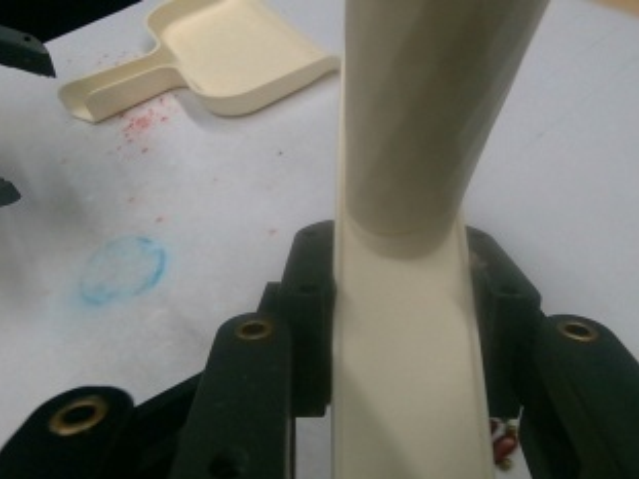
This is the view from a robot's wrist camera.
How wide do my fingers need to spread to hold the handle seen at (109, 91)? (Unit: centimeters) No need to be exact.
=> Roughly 3 centimeters.
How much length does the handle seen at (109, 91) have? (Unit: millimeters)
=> It comes to about 84 millimeters.
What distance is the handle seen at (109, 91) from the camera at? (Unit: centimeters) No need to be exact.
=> The camera is 32 centimeters from the handle seen at (109, 91).
